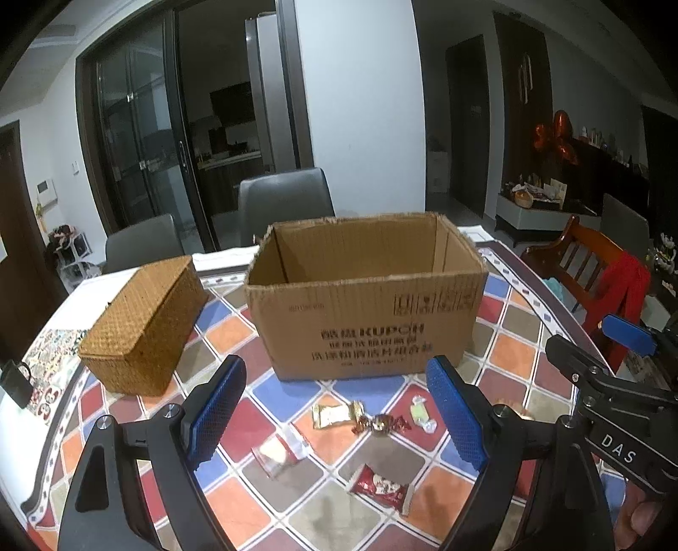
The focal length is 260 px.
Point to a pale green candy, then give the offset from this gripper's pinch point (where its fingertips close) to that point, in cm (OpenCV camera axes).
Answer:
(421, 413), offset (9.4, 10.1, 12.1)

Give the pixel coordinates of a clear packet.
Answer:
(276,454)

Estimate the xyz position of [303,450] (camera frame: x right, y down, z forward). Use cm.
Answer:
(-3.4, 17.2, 23.7)

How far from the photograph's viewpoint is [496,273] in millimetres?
459

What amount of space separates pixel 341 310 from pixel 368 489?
0.172 meters

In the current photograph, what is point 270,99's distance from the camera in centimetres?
115.5

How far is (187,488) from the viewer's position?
4.2cm

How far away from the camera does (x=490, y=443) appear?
5.8 centimetres

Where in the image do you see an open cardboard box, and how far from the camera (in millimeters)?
(368, 306), 231 millimeters

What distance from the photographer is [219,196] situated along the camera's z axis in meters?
3.106

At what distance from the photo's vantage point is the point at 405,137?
45.30 inches

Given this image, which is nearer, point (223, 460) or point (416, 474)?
point (416, 474)

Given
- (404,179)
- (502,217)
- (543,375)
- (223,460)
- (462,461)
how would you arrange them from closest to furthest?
(462,461) → (223,460) → (543,375) → (404,179) → (502,217)

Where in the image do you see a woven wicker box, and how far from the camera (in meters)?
[141, 326], 0.285 meters

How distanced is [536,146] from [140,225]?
295.2 cm

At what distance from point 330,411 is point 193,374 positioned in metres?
0.215

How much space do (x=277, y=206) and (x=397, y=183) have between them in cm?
68.4

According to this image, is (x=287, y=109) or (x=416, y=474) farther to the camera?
(x=287, y=109)

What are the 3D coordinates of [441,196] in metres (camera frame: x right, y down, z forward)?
(1.429, -1.248, 3.179)

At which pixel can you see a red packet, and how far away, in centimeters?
(382, 488), 18.3 centimeters

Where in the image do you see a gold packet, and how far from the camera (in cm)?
(333, 414), 26.5 cm

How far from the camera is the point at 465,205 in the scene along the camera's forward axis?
287.1cm

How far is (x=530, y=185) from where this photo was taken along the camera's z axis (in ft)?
5.588
